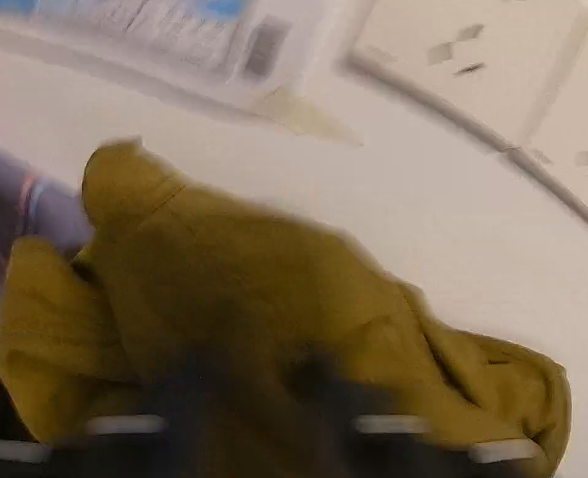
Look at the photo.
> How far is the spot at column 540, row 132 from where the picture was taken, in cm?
15.8 cm
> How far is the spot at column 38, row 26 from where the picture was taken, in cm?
17.9 cm
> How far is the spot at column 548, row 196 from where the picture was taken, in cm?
17.4 cm
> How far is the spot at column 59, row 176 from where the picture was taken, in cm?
23.2 cm
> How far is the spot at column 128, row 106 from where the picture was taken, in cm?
20.3 cm
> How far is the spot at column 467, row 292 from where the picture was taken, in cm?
21.7 cm
